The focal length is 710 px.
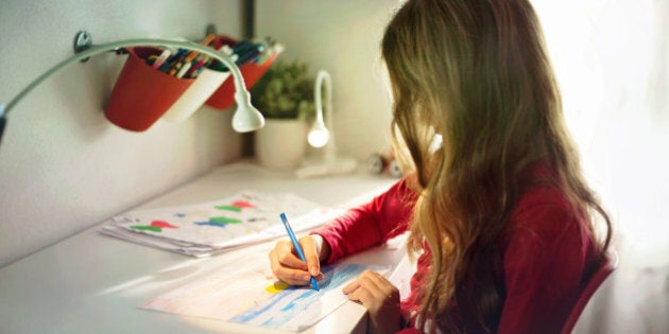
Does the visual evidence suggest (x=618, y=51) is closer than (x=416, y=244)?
No

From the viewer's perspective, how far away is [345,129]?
180cm

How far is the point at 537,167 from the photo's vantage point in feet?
2.99

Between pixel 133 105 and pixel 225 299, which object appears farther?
pixel 133 105

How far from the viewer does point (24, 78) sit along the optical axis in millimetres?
1063

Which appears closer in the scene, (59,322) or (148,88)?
(59,322)

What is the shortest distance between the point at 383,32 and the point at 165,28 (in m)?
0.61

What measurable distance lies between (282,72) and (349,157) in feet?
0.91

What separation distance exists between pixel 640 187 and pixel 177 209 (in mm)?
865

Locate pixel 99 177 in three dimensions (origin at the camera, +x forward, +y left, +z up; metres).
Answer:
(1.28, 0.42, -0.02)

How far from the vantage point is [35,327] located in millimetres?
880

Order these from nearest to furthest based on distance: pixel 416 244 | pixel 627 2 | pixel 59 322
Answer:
pixel 59 322 < pixel 416 244 < pixel 627 2

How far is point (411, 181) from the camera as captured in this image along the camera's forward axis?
116 cm

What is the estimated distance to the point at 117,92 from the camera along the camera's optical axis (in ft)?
4.04

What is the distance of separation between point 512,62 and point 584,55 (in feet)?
1.68

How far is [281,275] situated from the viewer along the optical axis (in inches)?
40.7

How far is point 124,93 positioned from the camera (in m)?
1.22

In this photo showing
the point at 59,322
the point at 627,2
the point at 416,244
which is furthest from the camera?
the point at 627,2

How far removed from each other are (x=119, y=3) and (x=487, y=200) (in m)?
0.76

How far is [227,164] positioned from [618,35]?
93cm

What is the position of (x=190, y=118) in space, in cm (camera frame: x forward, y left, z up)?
(158, 32, 11)

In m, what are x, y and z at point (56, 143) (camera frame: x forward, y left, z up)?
(1.16, 0.45, 0.04)

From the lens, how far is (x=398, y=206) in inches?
49.7
